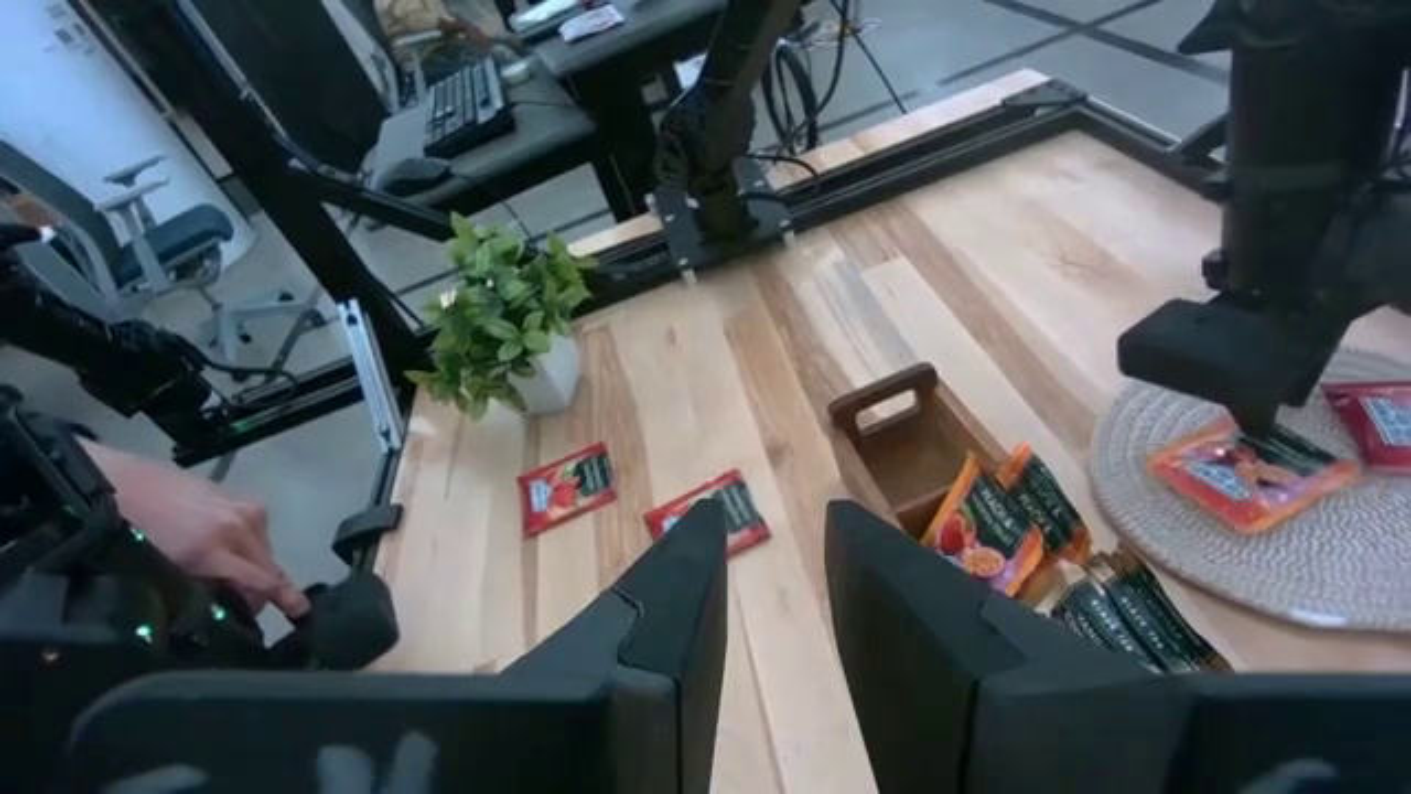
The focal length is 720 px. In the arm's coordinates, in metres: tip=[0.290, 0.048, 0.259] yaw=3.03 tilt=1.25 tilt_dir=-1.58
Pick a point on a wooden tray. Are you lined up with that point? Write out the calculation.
Wooden tray: pixel (909, 444)
Where the gripper would land if lowered vertically: below the image
Error right in the image ≈ 0.047 m
Error up in the image ≈ 0.264 m
Image right, in the arm's axes = (cos(yaw), sin(yaw)) = (cos(3.03), sin(3.03)) = (-0.994, 0.111)
Image up, in the arm's axes = (-sin(yaw), cos(yaw)) = (-0.111, -0.994)
Move = error right × image right + error up × image up = 0.047 × (-0.994, 0.111) + 0.264 × (-0.111, -0.994) = (-0.076, -0.257) m
Goal = tip + move = (0.290, 0.048) + (-0.076, -0.257) = (0.214, -0.209) m
Distance to move = √((-0.076)² + (-0.257)²) = 0.268 m
Lined up (within 0.02 m)? 0.268 ≥ 0.02, so no
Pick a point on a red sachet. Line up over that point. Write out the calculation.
Red sachet: pixel (1370, 404)
Where the gripper would land if lowered vertically: below the image
Error right in the image ≈ 0.282 m
Error up in the image ≈ 0.217 m
Image right, in the arm's axes = (cos(yaw), sin(yaw)) = (cos(3.03), sin(3.03)) = (-0.994, 0.111)
Image up, in the arm's axes = (-sin(yaw), cos(yaw)) = (-0.111, -0.994)
Move = error right × image right + error up × image up = 0.282 × (-0.994, 0.111) + 0.217 × (-0.111, -0.994) = (-0.304, -0.184) m
Goal = tip + move = (0.290, 0.048) + (-0.304, -0.184) = (-0.014, -0.136) m
Distance to move = √((-0.304)² + (-0.184)²) = 0.355 m
Lined up before the move (within 0.02 m)? 0.355 ≥ 0.02, so no
